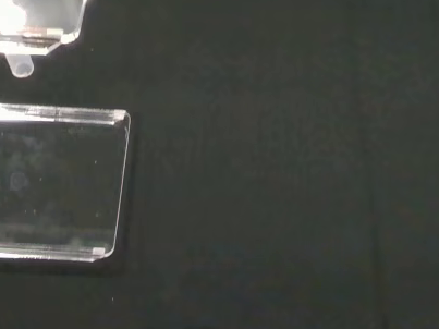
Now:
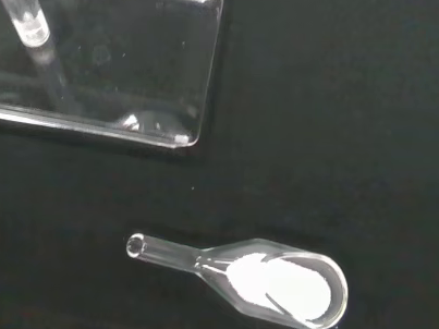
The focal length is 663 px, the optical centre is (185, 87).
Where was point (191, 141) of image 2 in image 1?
[107, 251]
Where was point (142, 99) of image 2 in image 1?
[59, 218]
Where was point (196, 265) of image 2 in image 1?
out of view
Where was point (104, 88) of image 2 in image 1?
[23, 212]
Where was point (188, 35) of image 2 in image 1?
[101, 155]
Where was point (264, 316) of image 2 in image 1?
out of view
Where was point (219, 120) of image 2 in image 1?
[134, 229]
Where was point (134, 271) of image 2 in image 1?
out of view
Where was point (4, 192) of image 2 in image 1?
out of view
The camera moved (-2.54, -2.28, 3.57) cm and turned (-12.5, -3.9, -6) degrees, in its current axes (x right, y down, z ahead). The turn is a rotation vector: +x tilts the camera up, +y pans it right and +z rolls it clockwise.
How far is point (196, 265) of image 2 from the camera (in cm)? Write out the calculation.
Same point in image 1: out of view, so can't triangulate
Depth by eye ~ 32.4 cm
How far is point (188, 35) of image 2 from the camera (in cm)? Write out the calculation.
Same point in image 1: (101, 155)
Lens distortion: small
Corrected for the turn = (101, 155) rotated by (12.5, 3.9, 6) degrees = (147, 3)
Parallax in x = 147 - 188 = -41 px
Pixels from centre = 147 - 185 = -38 px
Depth = (focal length * move right - pixels from centre * move ahead) / parallax = (663 * (-2.54) - (-38) * 3.57) / (-41) = (-1684.02 - (-135.66)) / (-41) = -1548.36 / (-41) = 37.8 cm
